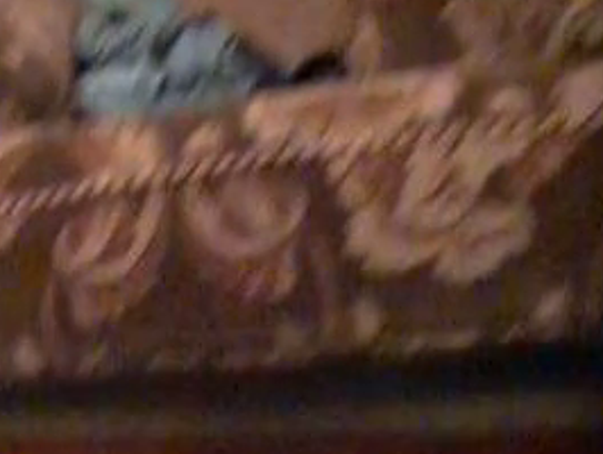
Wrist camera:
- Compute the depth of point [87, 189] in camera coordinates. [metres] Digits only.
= 0.82
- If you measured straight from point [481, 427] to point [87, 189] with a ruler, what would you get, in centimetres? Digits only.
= 51
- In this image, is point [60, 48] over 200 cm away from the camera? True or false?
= False.
